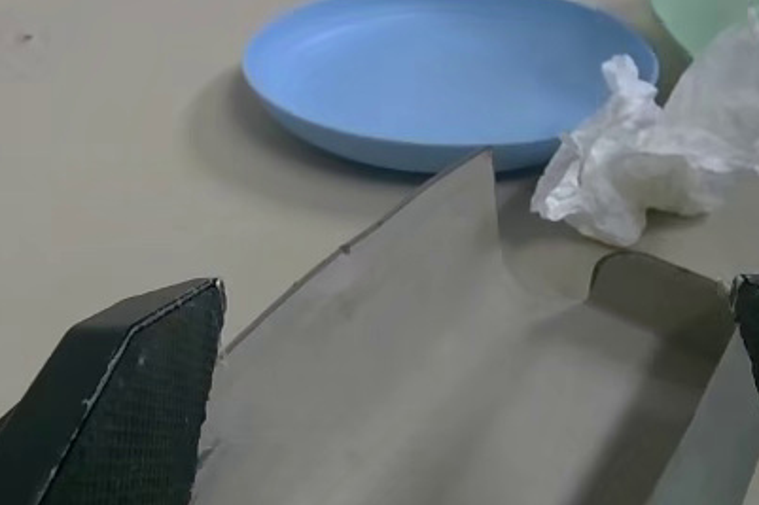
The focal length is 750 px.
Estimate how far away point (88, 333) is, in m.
0.075
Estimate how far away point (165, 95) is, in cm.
36.7
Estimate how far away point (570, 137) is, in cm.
25.3
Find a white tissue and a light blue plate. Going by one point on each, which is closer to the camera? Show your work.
White tissue: at (638, 157), depth ≈ 24.5 cm
Light blue plate: at (404, 78), depth ≈ 36.5 cm
Depths: 24.5 < 36.5
Closer to the camera: white tissue
